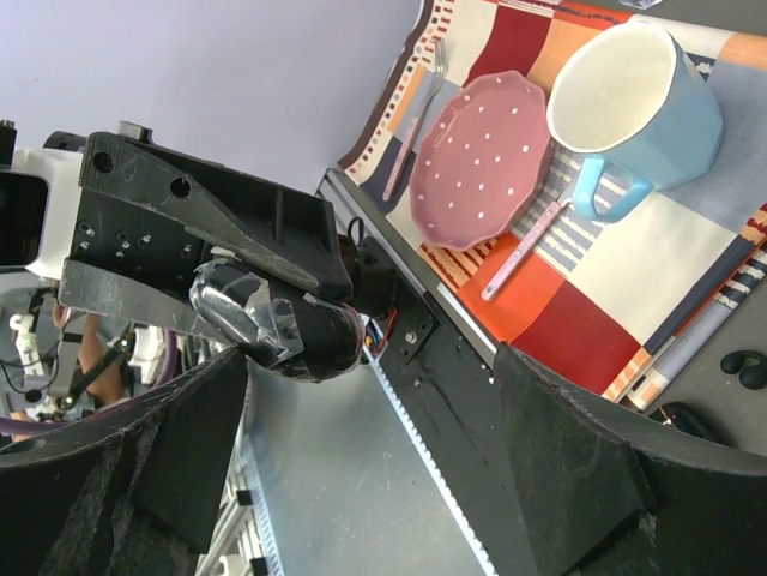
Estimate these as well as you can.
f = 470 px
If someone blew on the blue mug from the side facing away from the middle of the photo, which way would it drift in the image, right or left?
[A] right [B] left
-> [B] left
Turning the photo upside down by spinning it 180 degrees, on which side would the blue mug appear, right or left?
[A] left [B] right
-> [A] left
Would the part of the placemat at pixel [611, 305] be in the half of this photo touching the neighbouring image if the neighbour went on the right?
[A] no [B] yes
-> [B] yes
